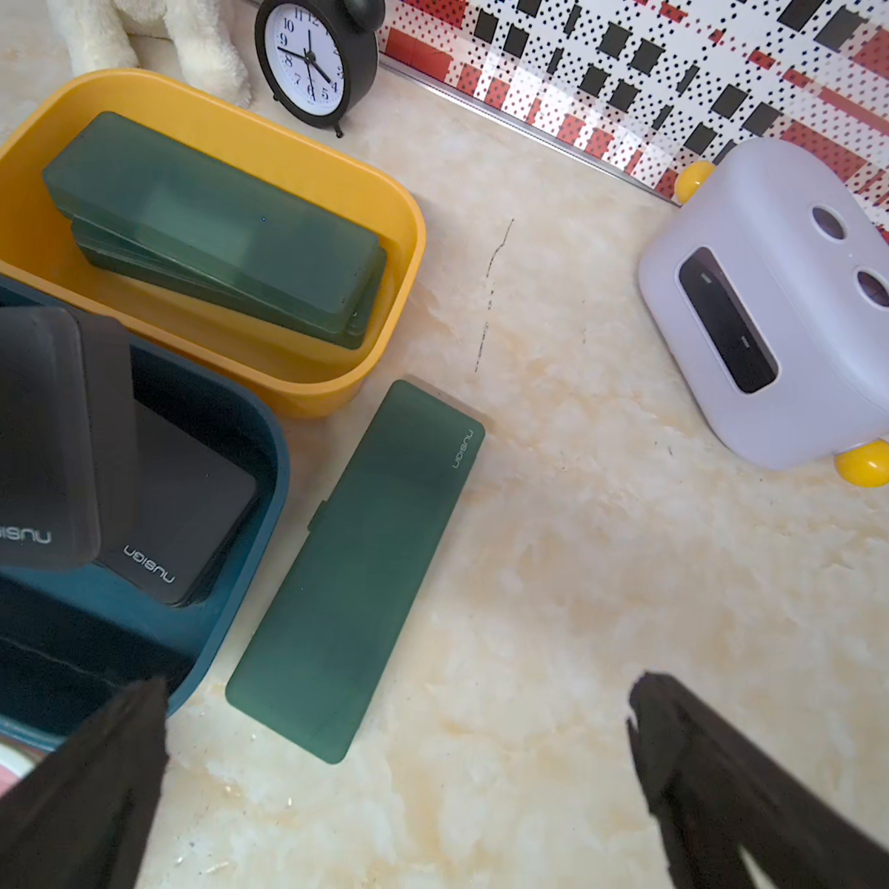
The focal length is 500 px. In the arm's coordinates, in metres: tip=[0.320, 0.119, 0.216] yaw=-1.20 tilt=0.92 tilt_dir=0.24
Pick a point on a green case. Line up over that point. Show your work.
Green case: at (355, 568)
Where the gripper would land: (336, 703)
Offset right in the picture ≈ 0.007 m
Offset up in the picture ≈ 0.065 m
Picture right, in the arm's axes = (cos(yaw), sin(yaw)) = (cos(-1.20), sin(-1.20)) = (0.362, -0.932)
Picture up, in the arm's axes = (-sin(yaw), cos(yaw)) = (0.932, 0.362)
Move = offset right × picture right + offset up × picture up = 0.007 × (0.362, -0.932) + 0.065 × (0.932, 0.362) = (0.063, 0.017) m
New position = tip + move = (0.320, 0.119) + (0.063, 0.017) = (0.383, 0.136) m
Length of the move = √(0.063² + 0.017²) = 0.065 m
Lined up before the move (within 0.02 m)? 0.065 ≥ 0.02, so no
